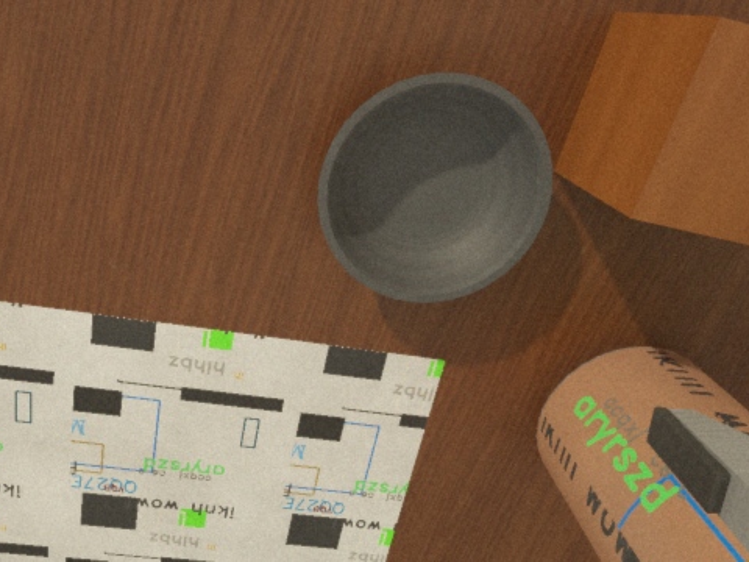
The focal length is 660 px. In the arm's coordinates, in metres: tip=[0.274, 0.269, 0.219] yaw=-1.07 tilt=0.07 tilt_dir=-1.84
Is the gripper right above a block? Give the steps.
Block: at (696, 128)
Where the gripper would land: (280, 170)
Offset right in the image ≈ 0.111 m
Offset up in the image ≈ 0.026 m
Image right, in the arm's axes = (cos(yaw), sin(yaw)) = (cos(-1.07), sin(-1.07)) = (0.480, -0.877)
Image up, in the arm's axes = (-sin(yaw), cos(yaw)) = (0.877, 0.480)
Move = offset right × image right + offset up × image up = 0.111 × (0.480, -0.877) + 0.026 × (0.877, 0.480) = (0.076, -0.085) m
New position = tip + move = (0.274, 0.269) + (0.076, -0.085) = (0.350, 0.184) m
Length of the move = √(0.076² + (-0.085)²) = 0.114 m
Lined up (within 0.02 m)? 0.114 ≥ 0.02, so no
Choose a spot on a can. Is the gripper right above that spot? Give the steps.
Can: at (624, 469)
Where the gripper would land: (280, 170)
Offset right in the image ≈ 0.114 m
Offset up in the image ≈ -0.086 m
Image right, in the arm's axes = (cos(yaw), sin(yaw)) = (cos(-1.07), sin(-1.07)) = (0.480, -0.877)
Image up, in the arm's axes = (-sin(yaw), cos(yaw)) = (0.877, 0.480)
Move = offset right × image right + offset up × image up = 0.114 × (0.480, -0.877) + (-0.086) × (0.877, 0.480) = (-0.021, -0.141) m
New position = tip + move = (0.274, 0.269) + (-0.021, -0.141) = (0.253, 0.128) m
Length of the move = √((-0.021)² + (-0.141)²) = 0.143 m
Lined up (within 0.02 m)? 0.143 ≥ 0.02, so no
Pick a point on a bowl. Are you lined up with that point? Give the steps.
Bowl: at (434, 188)
Where the gripper would land: (280, 170)
Offset right in the image ≈ 0.054 m
Offset up in the image ≈ -0.005 m
Image right, in the arm's axes = (cos(yaw), sin(yaw)) = (cos(-1.07), sin(-1.07)) = (0.480, -0.877)
Image up, in the arm's axes = (-sin(yaw), cos(yaw)) = (0.877, 0.480)
Move = offset right × image right + offset up × image up = 0.054 × (0.480, -0.877) + (-0.005) × (0.877, 0.480) = (0.022, -0.050) m
New position = tip + move = (0.274, 0.269) + (0.022, -0.050) = (0.296, 0.219) m
Length of the move = √(0.022² + (-0.050)²) = 0.055 m
Lined up (within 0.02 m)? 0.055 ≥ 0.02, so no
